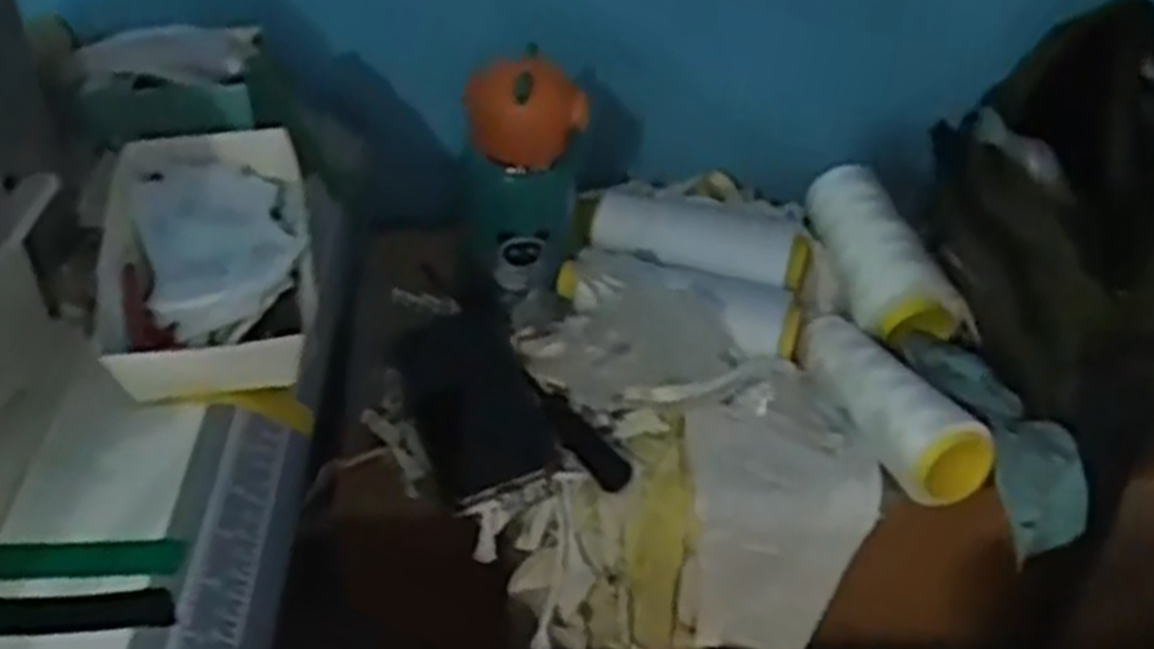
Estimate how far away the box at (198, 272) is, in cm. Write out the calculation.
Edges: (205, 134), (205, 395)
Real span: about 13.5 cm
Span in the image = 395 - 134 = 261 px
Focal length: about 1100 px
Distance = focal length * real span / span in the image = 1100 * 13.5 / 261 = 56.9 cm
